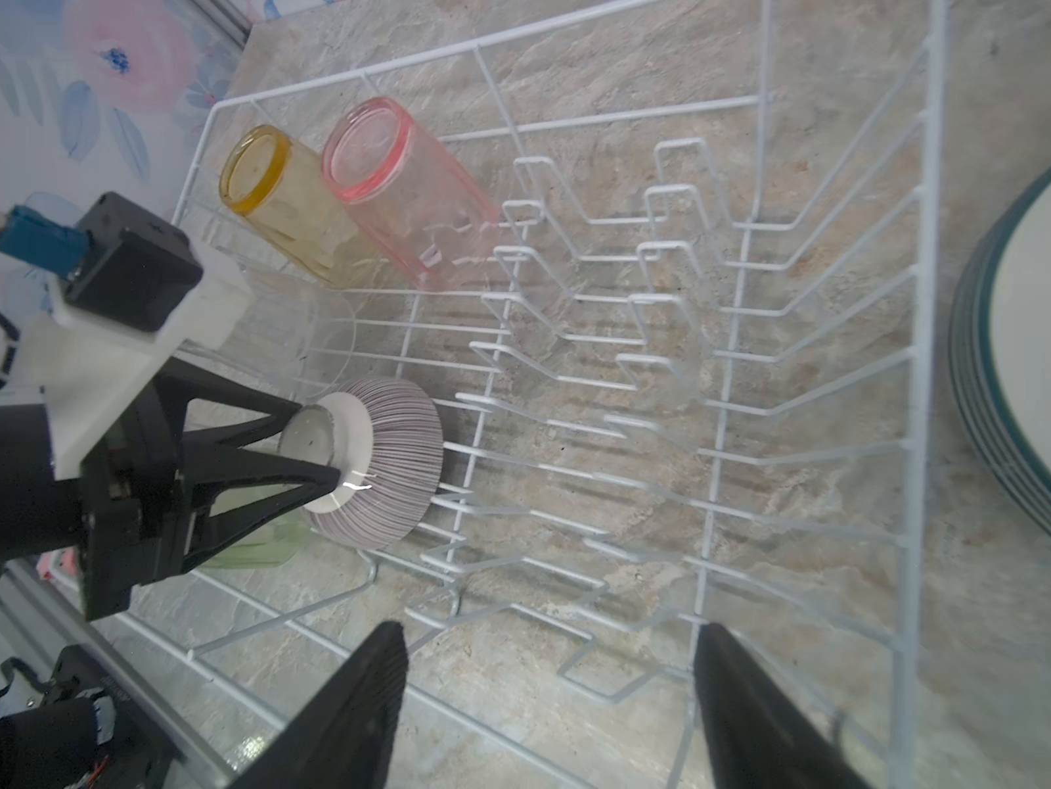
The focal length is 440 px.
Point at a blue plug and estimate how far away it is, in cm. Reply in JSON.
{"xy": [41, 239], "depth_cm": 13.5}
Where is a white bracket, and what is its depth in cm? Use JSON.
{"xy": [123, 356], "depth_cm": 16.0}
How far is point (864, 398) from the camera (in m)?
0.228
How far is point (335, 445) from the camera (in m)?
0.261
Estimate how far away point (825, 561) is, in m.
0.219
